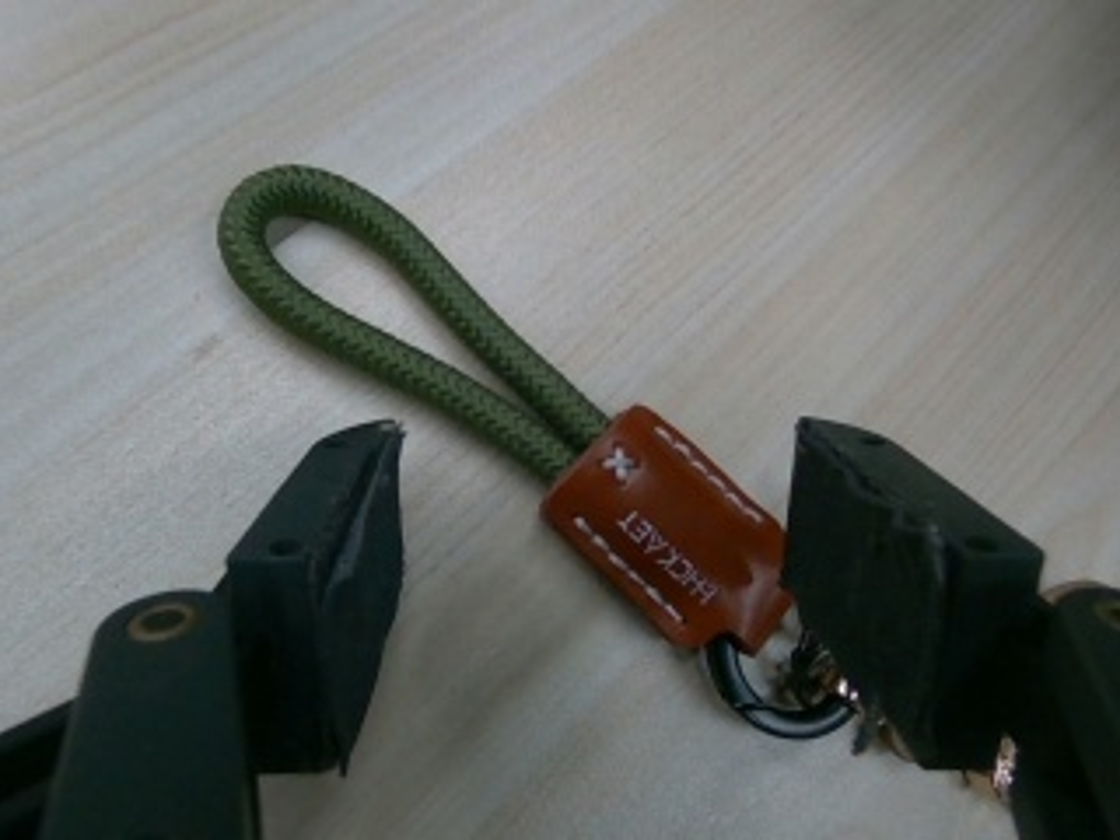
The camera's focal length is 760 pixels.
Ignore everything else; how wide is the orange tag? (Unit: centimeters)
The width of the orange tag is 2.4 centimetres.

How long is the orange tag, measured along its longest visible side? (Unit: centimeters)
Along its longest axis, the orange tag measures 3.9 centimetres.

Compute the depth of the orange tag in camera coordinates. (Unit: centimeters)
As far as I can tell, the orange tag is 11.4 centimetres from the camera.

